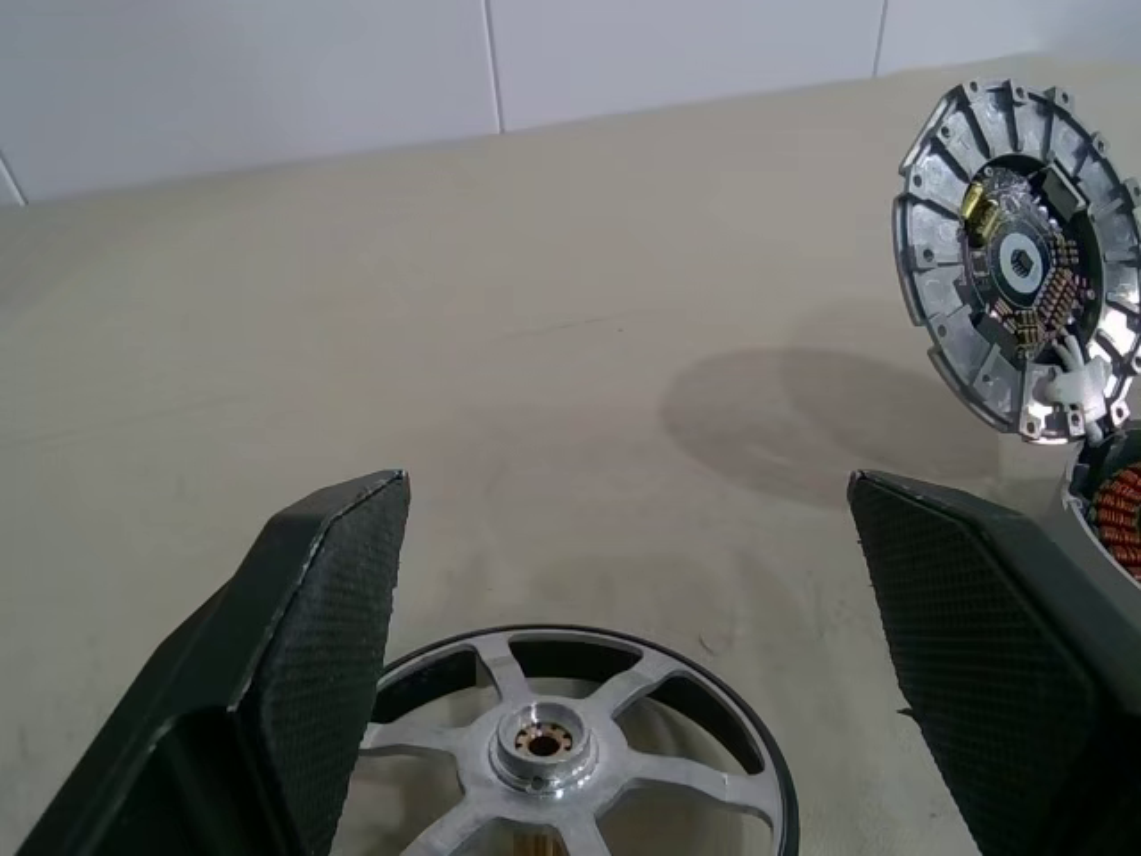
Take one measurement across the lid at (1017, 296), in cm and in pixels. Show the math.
True size ≈ 9.0 cm
Edge pixels: (1017, 84), (1017, 432)
Apparent size = 432 − 84 = 348 px
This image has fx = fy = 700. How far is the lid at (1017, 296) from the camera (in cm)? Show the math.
Depth = focal length × true size ÷ apparent size = 700 × 9.0 ÷ 348 = 18.1 cm
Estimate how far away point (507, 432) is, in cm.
23.3
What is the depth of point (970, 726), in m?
0.073
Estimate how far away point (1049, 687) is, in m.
0.061
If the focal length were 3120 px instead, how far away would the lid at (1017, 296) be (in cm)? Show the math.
Depth = focal length × true size ÷ apparent size = 3120 × 9.0 ÷ 348 = 80.7 cm
